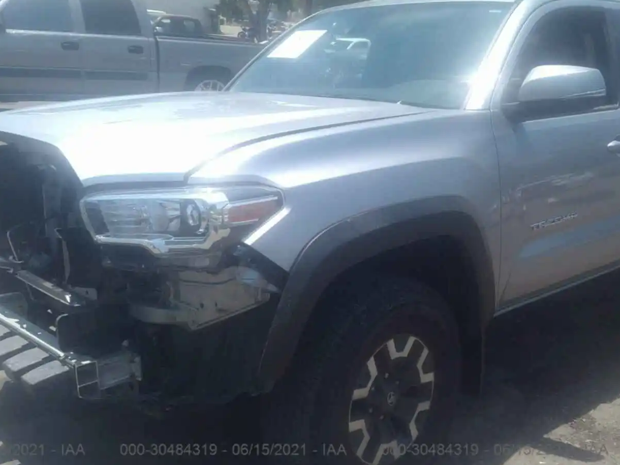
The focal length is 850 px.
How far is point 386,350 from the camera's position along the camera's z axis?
10.0ft

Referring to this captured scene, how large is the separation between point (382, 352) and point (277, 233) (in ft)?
2.20

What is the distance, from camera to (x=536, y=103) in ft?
11.8

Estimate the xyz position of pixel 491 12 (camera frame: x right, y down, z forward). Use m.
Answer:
(0.84, -1.01, 3.92)

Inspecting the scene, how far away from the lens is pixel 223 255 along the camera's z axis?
103 inches

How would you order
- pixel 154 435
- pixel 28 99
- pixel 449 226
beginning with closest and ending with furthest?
1. pixel 449 226
2. pixel 154 435
3. pixel 28 99

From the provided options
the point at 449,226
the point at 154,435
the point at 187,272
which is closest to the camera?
the point at 187,272

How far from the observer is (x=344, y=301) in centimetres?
296

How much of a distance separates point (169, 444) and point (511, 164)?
190 cm

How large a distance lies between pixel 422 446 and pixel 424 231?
866 mm

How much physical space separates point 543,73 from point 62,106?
2.05 metres

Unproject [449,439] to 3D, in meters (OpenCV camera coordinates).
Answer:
(0.59, 0.88, 3.56)

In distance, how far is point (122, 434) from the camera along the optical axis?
3794 millimetres

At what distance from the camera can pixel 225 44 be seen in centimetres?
1201

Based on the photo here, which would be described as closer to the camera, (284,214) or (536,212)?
(284,214)

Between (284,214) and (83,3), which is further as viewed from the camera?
(83,3)

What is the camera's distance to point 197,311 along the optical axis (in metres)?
2.66

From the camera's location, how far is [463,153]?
330cm

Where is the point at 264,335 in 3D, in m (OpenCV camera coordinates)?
(-0.14, 0.32, 2.69)

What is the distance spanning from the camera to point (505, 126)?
11.5 feet

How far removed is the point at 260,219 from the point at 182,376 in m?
0.57

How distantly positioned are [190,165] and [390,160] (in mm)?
742
